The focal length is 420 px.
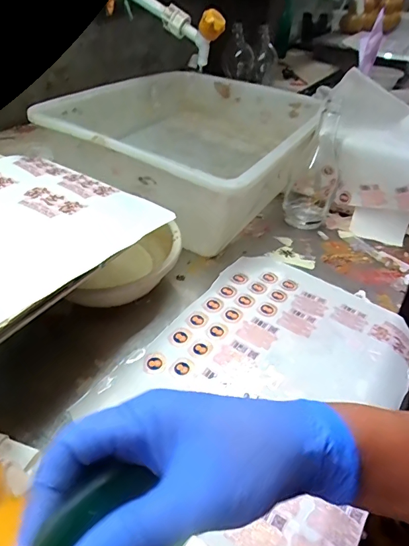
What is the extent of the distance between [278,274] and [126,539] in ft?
1.583

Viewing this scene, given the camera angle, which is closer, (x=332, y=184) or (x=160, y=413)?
(x=160, y=413)

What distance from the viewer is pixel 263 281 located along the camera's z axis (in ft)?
1.969

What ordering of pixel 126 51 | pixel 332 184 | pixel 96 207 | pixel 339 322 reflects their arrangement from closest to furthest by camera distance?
pixel 96 207
pixel 339 322
pixel 332 184
pixel 126 51

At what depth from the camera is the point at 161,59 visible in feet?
3.909

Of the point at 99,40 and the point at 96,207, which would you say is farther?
the point at 99,40

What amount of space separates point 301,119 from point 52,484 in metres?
0.788

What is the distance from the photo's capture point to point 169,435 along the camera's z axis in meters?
0.190

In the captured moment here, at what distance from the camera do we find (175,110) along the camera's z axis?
0.894 meters

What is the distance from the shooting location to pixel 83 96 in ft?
2.256

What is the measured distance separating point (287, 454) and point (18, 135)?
89.7 centimetres

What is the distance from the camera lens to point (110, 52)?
1.088 metres

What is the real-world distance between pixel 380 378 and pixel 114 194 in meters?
0.385

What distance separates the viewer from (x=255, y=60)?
1112 mm

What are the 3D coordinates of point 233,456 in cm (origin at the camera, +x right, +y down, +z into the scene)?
(1.3, 8.0, 18.5)

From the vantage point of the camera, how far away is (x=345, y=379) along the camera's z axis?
0.489 m

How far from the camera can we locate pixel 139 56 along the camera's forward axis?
1.203m

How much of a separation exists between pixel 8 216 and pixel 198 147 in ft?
1.527

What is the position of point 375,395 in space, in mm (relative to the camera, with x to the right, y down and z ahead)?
(197, 141, 486)

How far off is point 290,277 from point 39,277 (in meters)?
0.363

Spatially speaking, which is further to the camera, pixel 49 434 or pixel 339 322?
pixel 339 322

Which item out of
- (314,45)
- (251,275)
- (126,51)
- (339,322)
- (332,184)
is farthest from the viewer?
(314,45)

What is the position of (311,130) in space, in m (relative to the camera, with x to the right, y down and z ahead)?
(0.168, -0.224, 0.662)
